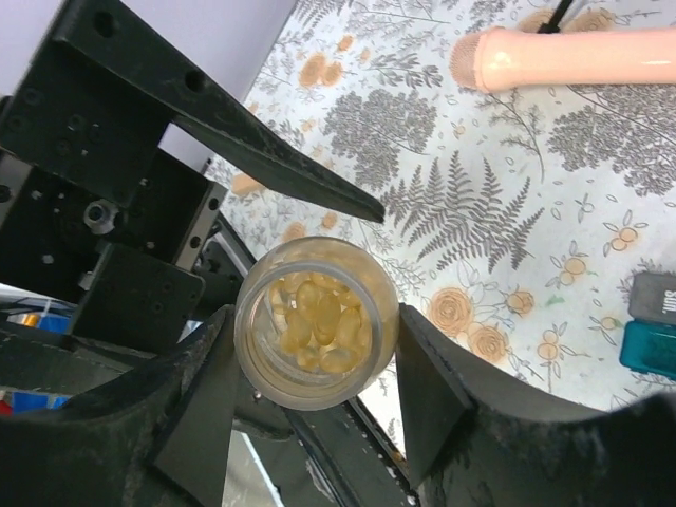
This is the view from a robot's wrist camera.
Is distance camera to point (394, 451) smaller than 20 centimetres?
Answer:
no
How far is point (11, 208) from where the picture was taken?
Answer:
15.3 centimetres
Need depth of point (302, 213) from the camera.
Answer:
52.1 centimetres
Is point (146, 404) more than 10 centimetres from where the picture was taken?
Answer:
no
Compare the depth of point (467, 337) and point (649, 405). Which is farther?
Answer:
point (467, 337)
